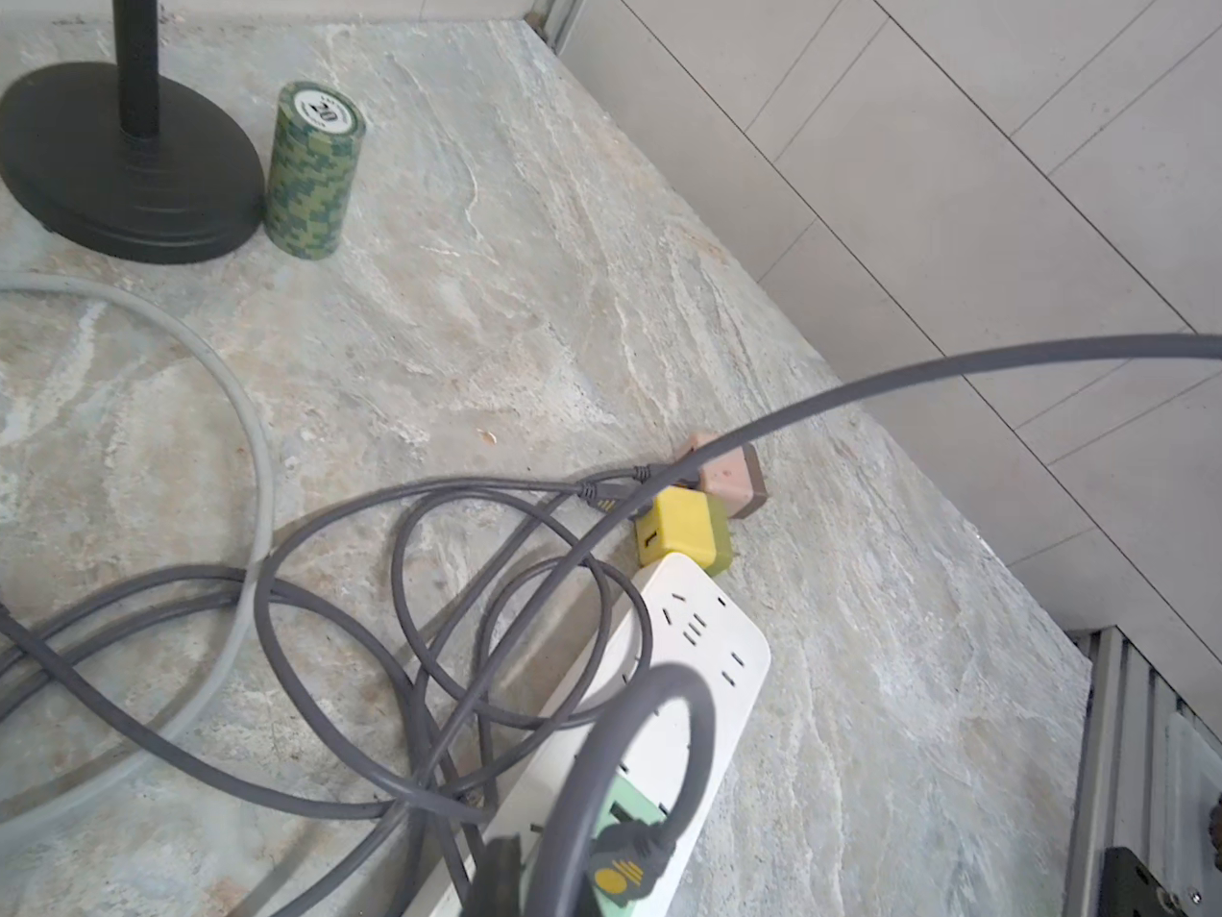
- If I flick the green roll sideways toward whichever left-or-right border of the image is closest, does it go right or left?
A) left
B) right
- A
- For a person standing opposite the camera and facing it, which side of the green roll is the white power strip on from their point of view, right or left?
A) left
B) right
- A
